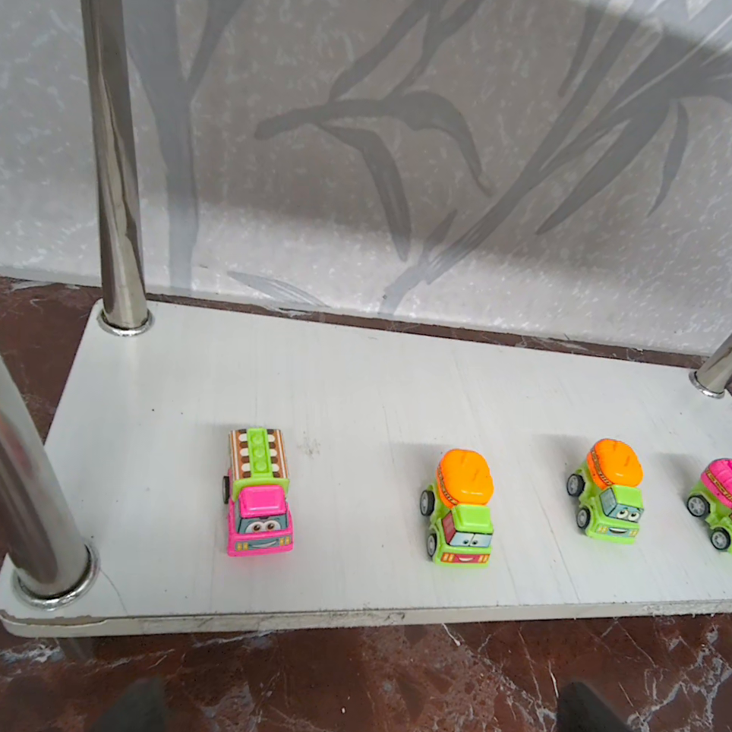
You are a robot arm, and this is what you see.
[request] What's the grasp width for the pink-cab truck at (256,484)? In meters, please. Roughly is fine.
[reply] About 0.03 m, judging by the image.
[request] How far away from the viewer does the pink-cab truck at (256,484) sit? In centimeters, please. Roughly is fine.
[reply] It's 23 cm away.
